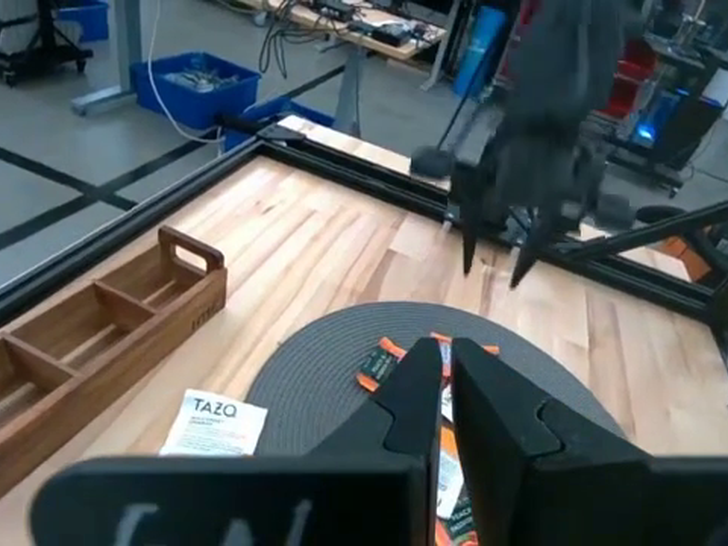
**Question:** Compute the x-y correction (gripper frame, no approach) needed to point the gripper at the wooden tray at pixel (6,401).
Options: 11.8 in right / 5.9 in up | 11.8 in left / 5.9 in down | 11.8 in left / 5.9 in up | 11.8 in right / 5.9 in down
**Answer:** 11.8 in left / 5.9 in down

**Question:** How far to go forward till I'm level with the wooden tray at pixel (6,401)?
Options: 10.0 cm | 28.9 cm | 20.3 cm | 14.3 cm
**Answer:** 20.3 cm

